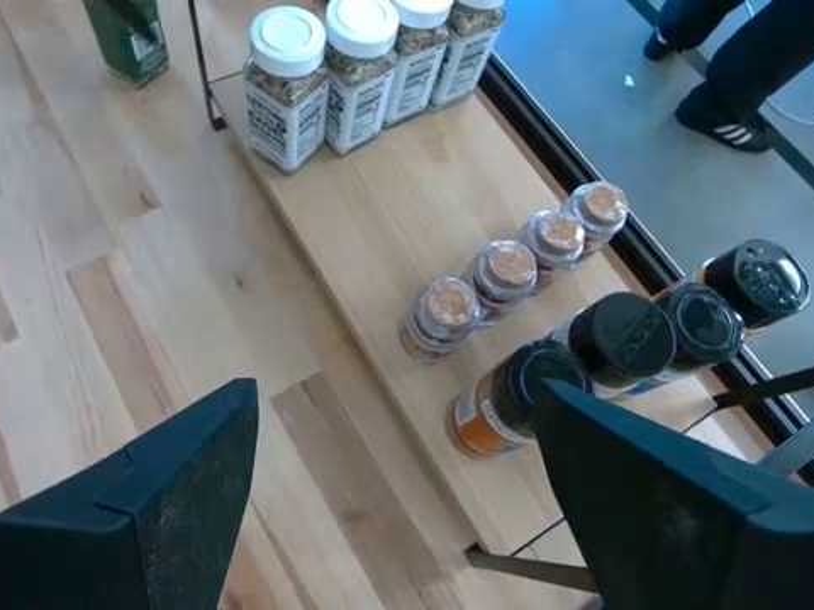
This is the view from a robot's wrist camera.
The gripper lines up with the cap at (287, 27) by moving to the left.
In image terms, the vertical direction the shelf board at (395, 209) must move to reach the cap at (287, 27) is up.
